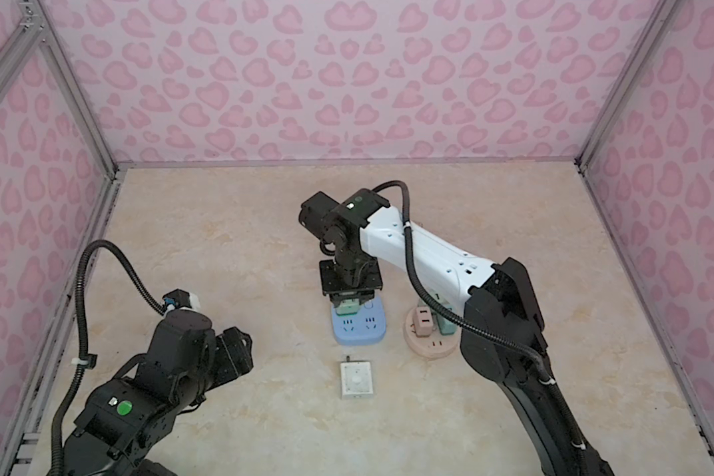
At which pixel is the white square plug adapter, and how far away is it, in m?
(356, 377), 0.862 m
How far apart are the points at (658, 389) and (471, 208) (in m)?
0.483
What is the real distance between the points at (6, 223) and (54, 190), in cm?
16.9
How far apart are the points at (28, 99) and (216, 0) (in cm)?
40.6
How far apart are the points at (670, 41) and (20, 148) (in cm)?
125.5
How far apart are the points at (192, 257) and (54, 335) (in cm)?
30.7
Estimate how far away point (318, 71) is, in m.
1.074
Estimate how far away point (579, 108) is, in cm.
115.8
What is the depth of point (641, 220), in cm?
107.2
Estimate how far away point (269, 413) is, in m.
0.855
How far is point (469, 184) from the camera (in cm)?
119.3
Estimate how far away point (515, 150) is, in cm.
124.8
